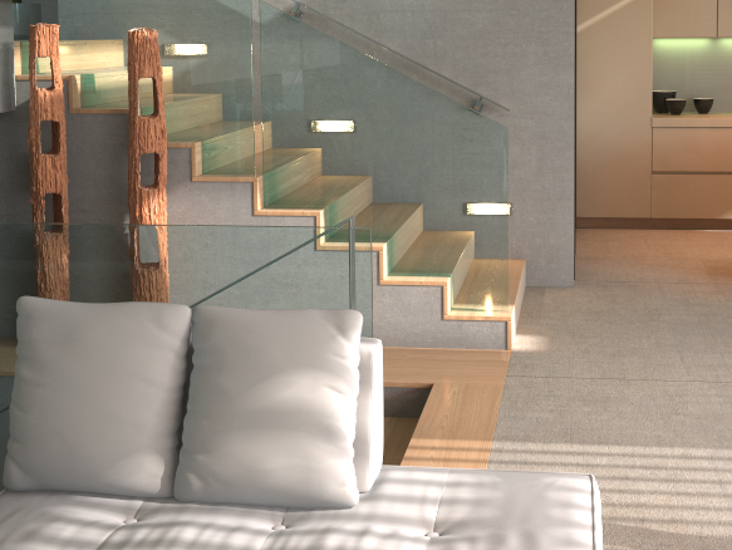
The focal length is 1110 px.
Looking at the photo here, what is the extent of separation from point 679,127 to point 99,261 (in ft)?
19.6

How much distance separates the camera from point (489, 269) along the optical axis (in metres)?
5.65

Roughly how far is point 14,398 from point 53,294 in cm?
75

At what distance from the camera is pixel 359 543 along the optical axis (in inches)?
106

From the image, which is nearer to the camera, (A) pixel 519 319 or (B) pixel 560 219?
(A) pixel 519 319

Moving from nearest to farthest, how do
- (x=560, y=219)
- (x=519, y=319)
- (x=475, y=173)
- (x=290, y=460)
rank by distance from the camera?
1. (x=290, y=460)
2. (x=475, y=173)
3. (x=519, y=319)
4. (x=560, y=219)

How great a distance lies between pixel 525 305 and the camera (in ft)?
21.3

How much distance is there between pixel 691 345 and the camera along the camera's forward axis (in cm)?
560

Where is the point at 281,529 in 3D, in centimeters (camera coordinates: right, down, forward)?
(-20, 62, 289)

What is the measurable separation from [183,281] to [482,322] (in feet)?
7.47

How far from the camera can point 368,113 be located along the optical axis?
5589mm

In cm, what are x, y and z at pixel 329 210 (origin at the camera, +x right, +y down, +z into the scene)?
(-19, -33, 574)

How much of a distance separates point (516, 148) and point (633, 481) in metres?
3.17

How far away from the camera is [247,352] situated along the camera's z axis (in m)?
2.96

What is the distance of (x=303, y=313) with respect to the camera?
299 cm

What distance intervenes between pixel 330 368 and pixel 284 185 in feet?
9.64

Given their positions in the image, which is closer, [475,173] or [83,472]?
[83,472]

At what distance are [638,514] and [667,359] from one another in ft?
5.82

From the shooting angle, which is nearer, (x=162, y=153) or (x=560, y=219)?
(x=162, y=153)

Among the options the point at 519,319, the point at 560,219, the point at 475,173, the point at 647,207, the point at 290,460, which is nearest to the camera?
the point at 290,460

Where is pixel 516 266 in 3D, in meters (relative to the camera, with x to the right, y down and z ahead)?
(0.91, -0.05, 6.72)

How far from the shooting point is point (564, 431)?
4.51 m

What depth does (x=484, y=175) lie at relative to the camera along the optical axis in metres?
5.55
